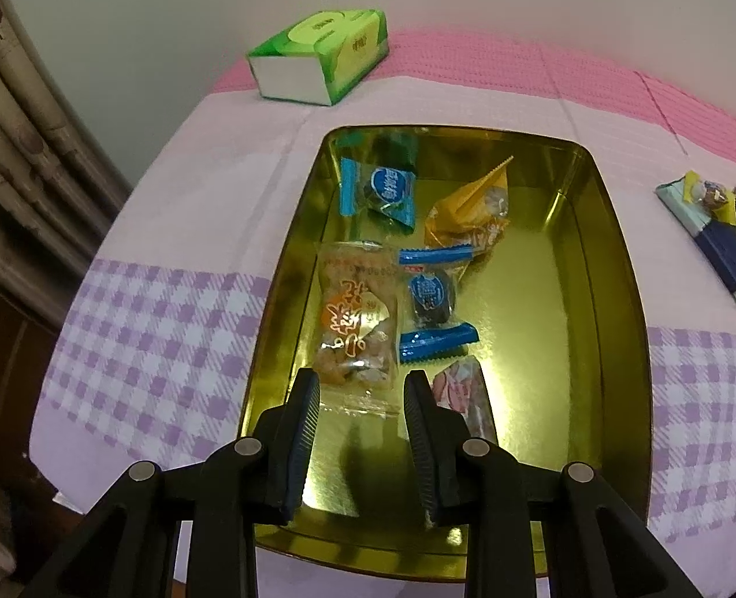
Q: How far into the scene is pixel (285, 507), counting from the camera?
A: 66 millimetres
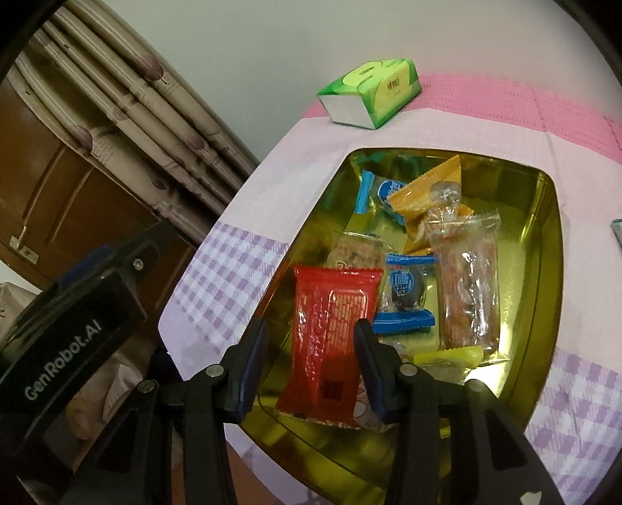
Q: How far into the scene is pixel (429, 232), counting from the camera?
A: 144 millimetres
